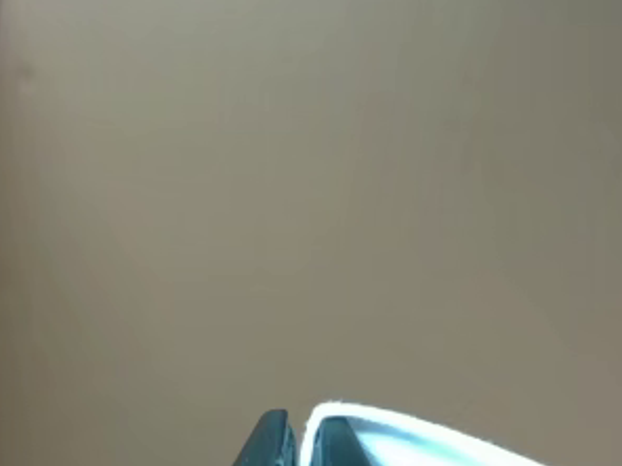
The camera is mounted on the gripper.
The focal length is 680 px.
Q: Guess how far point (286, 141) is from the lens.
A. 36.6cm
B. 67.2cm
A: B. 67.2cm
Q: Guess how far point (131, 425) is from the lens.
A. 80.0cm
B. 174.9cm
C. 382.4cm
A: A. 80.0cm
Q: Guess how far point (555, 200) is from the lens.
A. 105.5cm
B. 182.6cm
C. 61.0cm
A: C. 61.0cm
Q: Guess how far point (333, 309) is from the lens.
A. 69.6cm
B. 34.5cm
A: A. 69.6cm
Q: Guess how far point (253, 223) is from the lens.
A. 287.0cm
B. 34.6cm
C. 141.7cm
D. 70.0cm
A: D. 70.0cm
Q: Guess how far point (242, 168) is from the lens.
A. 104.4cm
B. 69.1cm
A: B. 69.1cm
